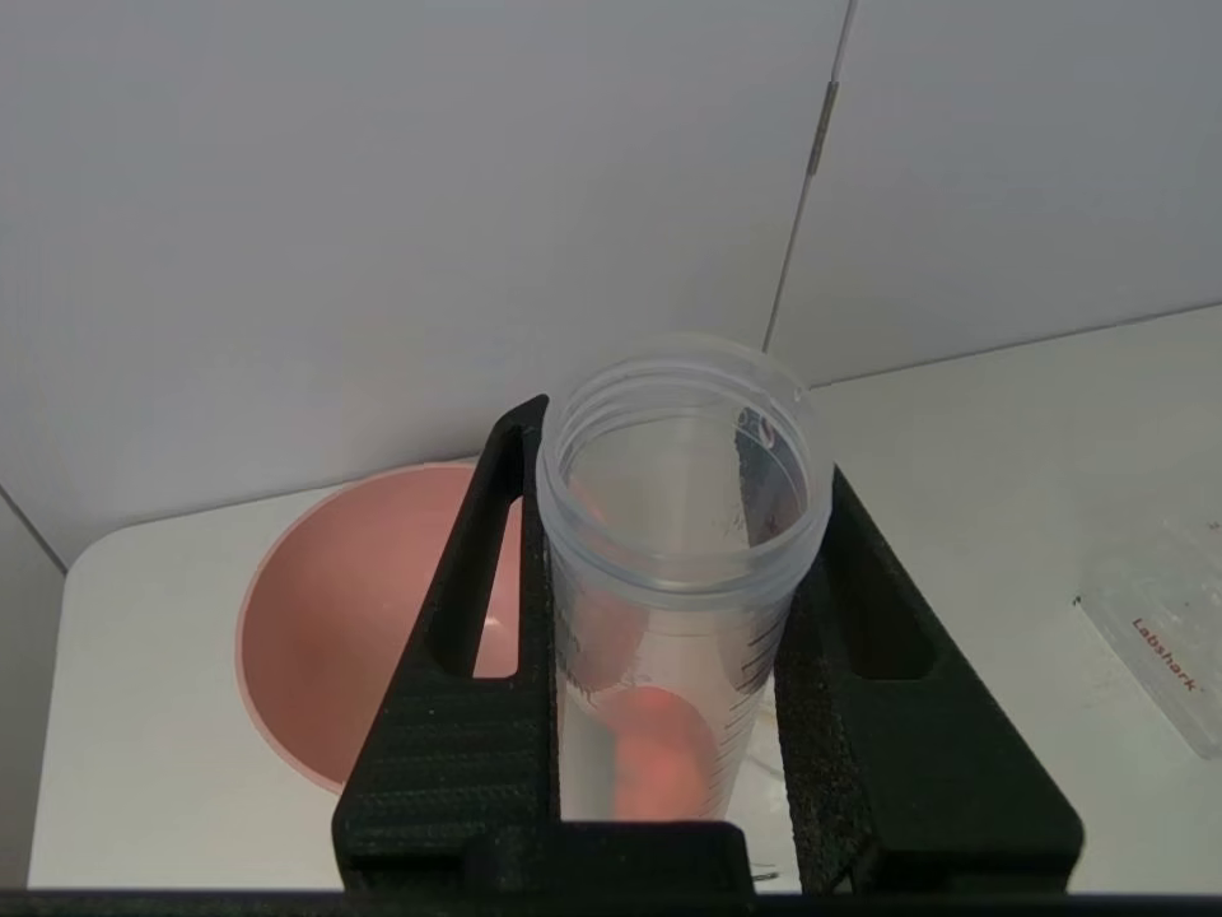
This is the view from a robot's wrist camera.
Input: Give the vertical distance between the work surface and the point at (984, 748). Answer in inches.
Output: ~11.6 inches
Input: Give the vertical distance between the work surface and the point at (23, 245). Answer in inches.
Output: ~6.8 inches
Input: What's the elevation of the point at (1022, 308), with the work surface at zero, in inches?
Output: ~1.1 inches
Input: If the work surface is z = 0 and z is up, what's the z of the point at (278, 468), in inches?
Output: ~0.8 inches
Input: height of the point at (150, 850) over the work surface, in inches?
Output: ~0.0 inches
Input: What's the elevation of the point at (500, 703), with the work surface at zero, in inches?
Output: ~11.5 inches
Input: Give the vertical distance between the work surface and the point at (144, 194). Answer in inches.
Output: ~7.3 inches
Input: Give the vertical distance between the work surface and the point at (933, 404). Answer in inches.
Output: ~0.0 inches
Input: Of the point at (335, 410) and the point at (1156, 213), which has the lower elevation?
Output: The point at (335, 410)
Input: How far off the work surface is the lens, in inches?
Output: ~14.4 inches
